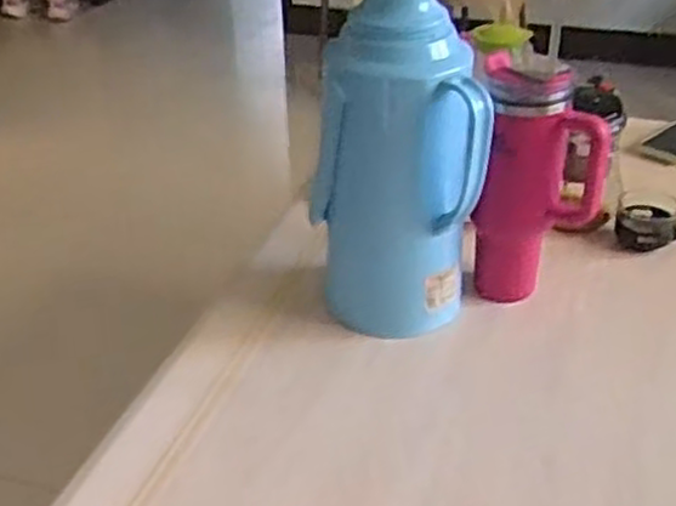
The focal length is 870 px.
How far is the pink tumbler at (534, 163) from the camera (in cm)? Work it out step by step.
Edges: (538, 57), (522, 301)
Physical size: about 26.7 cm
Size in pixels = sqrt((538 - 522)^2 + (301 - 57)^2) = 245 px
Depth = focal length * physical size / size in pixels = 870 * 26.7 / 245 = 94.8 cm
